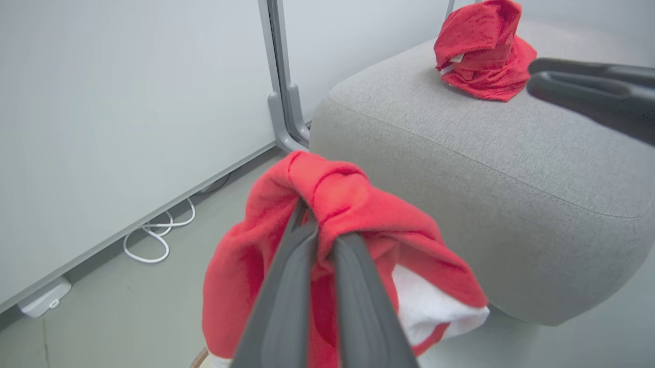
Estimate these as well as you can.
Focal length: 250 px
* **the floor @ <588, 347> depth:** 436 mm
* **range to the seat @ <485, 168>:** 337 mm
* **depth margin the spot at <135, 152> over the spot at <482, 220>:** 202 mm
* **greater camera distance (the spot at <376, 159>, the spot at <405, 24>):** The spot at <405, 24>
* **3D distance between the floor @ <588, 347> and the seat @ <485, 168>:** 447 mm
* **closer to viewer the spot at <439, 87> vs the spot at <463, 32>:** The spot at <463, 32>
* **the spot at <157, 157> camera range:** 589 mm
